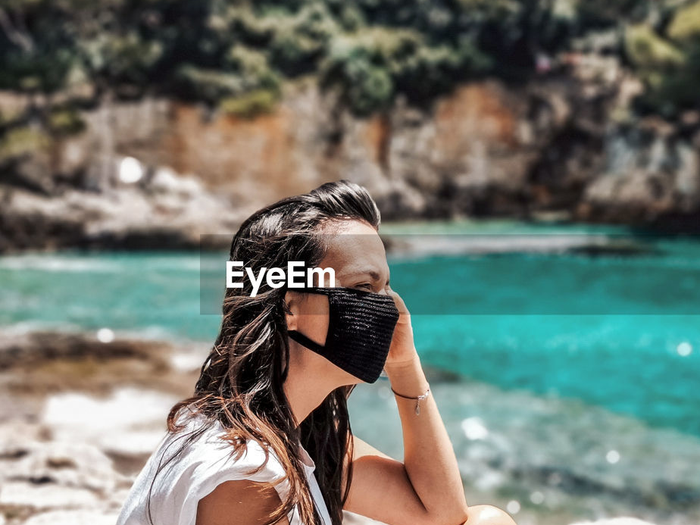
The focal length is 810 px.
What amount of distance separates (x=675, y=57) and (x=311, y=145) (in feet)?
26.8

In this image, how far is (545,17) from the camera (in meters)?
20.9

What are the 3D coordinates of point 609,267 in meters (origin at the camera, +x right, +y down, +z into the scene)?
(4.31, 0.08, 13.52)

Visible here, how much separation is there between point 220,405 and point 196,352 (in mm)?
6183

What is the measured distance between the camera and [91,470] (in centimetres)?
300

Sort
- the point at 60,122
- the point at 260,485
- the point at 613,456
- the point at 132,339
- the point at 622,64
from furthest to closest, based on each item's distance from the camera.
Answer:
the point at 622,64 > the point at 60,122 > the point at 132,339 > the point at 613,456 > the point at 260,485

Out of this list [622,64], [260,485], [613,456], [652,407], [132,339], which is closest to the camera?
[260,485]

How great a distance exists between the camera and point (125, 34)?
1863cm

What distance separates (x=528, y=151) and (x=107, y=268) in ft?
36.5

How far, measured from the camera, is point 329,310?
1.11m

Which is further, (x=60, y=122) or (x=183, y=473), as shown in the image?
(x=60, y=122)

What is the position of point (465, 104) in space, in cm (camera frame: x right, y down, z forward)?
(283, -386, 2001)

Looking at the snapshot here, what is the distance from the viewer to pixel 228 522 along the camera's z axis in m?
0.87

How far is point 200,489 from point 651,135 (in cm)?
1966

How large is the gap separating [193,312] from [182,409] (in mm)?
8619

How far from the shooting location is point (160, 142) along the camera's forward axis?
18.0 m

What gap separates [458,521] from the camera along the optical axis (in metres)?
1.33

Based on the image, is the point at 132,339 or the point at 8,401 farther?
the point at 132,339

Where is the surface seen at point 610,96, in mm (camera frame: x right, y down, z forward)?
(6347, -4045, 19941)

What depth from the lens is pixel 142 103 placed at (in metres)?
18.0

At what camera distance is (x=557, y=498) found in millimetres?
4048

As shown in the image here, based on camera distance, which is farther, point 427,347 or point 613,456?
point 427,347

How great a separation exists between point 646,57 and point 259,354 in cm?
1858
